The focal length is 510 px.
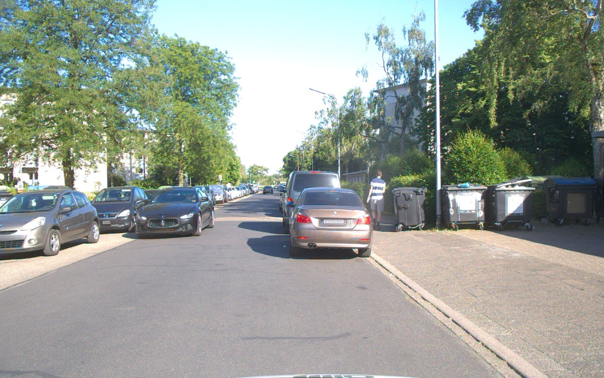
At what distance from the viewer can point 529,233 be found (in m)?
14.0

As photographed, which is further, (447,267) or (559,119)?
(559,119)

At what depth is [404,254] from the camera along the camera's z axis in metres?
11.3

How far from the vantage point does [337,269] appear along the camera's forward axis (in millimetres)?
9404

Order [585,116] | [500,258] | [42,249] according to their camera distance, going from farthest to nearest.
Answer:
[585,116] → [42,249] → [500,258]

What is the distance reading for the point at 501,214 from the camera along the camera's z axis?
14892mm

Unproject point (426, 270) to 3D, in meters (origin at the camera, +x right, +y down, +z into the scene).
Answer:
(2.15, 1.44, 9.12)

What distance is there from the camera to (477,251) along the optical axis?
35.7 ft

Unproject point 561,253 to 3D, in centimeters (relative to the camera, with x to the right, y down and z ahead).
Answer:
(503, 128, 1007)

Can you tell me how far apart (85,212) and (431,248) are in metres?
9.12

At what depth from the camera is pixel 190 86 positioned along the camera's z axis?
70.1m

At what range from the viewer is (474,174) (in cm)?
1582

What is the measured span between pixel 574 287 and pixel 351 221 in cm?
435

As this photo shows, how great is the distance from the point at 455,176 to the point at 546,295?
9.83m

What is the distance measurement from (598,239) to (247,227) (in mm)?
11133

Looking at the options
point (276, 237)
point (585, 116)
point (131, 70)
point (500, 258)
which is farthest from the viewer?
point (131, 70)

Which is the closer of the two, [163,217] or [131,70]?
[163,217]

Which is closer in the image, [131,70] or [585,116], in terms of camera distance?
[585,116]

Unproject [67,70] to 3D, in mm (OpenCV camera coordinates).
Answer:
(-14001, -6457, 29731)

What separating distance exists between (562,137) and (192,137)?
45167 millimetres

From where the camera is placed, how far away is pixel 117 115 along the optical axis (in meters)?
31.7

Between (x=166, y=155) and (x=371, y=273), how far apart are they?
213 feet

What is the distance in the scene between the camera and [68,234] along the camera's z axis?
41.2 feet
